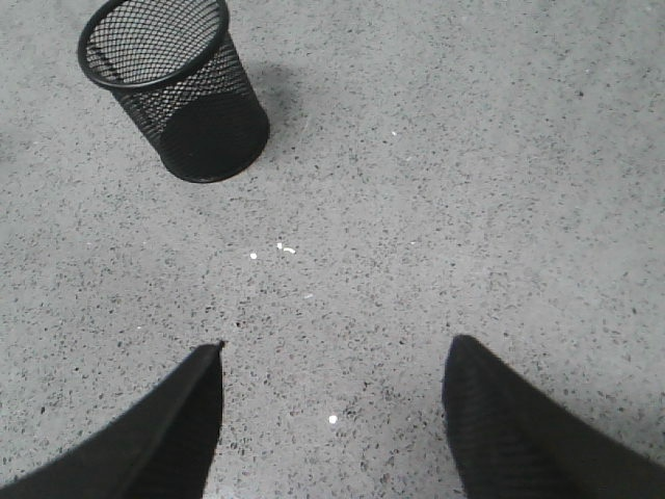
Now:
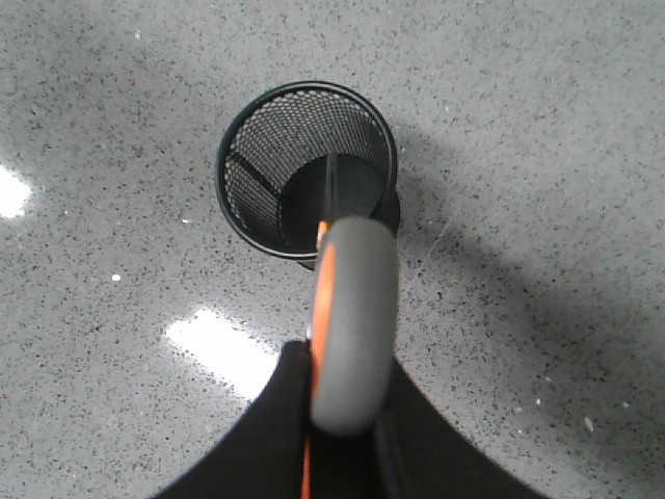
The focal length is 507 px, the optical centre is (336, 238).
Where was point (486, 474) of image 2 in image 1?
on the gripper
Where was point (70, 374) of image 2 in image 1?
out of view
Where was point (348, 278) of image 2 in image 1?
out of view
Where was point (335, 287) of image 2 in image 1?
moved
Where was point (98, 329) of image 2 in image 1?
out of view
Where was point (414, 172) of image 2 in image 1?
[272, 90]
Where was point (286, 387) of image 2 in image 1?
on the gripper
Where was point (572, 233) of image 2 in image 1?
[409, 93]
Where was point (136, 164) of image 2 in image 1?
[24, 153]
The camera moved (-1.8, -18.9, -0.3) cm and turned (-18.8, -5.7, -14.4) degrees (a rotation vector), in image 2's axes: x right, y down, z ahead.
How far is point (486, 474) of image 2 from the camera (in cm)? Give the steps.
Same point in image 1: it moves with the camera, so can't triangulate
Estimated depth: about 6.4 cm
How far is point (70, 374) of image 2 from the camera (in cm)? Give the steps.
Same point in image 1: out of view, so can't triangulate
Estimated depth: about 34.2 cm
